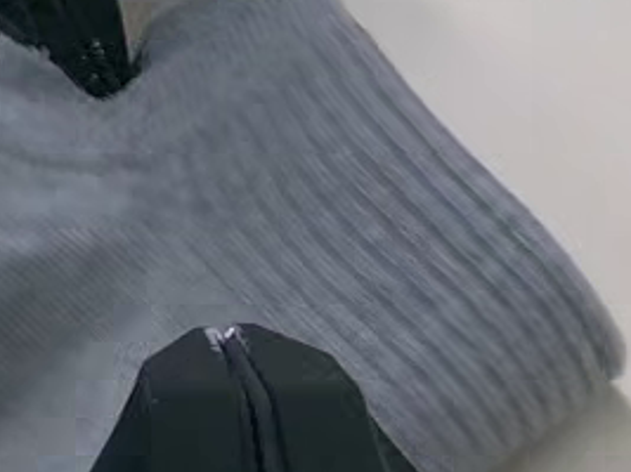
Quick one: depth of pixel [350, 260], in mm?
138 millimetres
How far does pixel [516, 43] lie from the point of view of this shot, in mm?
192 millimetres
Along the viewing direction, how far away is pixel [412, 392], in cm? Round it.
13 centimetres
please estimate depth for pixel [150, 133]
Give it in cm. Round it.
16 centimetres
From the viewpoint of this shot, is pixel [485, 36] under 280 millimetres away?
yes
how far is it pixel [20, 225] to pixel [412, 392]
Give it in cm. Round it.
7 centimetres
